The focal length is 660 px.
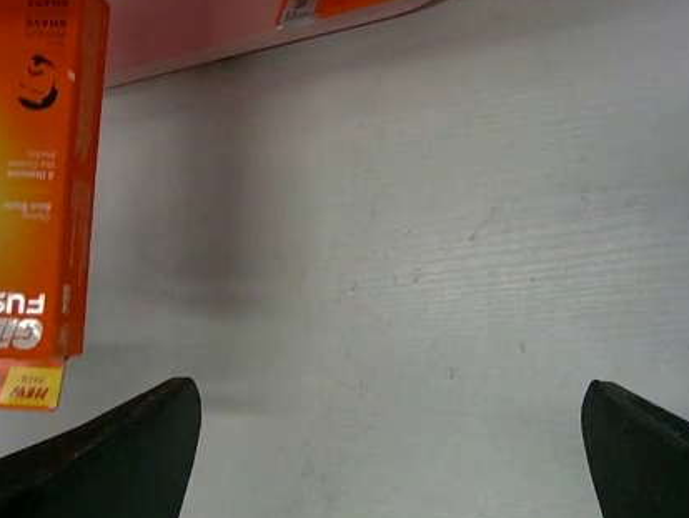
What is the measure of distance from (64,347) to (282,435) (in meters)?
0.130

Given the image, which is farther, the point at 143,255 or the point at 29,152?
the point at 143,255

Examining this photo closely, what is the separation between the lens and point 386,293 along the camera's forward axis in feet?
1.121

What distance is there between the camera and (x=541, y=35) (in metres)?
0.309

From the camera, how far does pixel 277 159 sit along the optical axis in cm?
38.7

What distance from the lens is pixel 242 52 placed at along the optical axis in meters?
0.391

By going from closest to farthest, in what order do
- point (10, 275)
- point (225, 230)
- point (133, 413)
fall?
1. point (133, 413)
2. point (10, 275)
3. point (225, 230)

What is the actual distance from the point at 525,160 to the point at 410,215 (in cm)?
6.4

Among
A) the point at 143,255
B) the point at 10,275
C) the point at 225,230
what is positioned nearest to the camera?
the point at 10,275

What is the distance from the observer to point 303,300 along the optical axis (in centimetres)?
36.9

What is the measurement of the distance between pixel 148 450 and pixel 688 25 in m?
0.276

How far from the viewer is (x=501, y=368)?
305 millimetres

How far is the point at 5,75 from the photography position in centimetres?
30.8

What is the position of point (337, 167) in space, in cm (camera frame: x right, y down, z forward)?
(-0.3, -5.0, 36.5)

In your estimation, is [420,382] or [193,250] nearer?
[420,382]

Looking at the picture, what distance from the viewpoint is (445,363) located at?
32.1 cm

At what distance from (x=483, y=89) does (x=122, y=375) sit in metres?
0.294

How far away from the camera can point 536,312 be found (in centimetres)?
29.9

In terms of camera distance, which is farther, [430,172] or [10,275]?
[430,172]

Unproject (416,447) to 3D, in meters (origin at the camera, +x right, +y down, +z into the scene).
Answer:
(0.037, 0.095, 0.325)

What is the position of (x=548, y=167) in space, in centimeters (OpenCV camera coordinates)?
(9.5, -4.3, 30.2)

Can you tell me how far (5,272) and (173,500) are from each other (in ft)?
0.669

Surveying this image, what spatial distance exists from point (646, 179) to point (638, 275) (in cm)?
4.2
